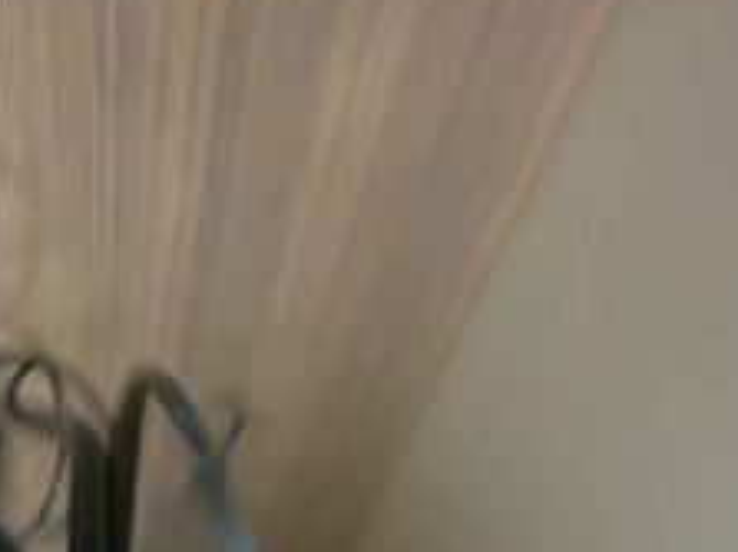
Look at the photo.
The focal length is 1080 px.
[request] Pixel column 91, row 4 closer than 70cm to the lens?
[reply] yes
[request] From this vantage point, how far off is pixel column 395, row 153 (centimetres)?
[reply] approximately 49.8cm
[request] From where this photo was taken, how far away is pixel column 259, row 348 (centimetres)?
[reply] approximately 53.6cm
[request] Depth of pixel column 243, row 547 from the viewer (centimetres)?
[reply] approximately 72.6cm
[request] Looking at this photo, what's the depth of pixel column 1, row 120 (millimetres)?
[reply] approximately 313mm
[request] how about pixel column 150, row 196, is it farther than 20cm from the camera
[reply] yes
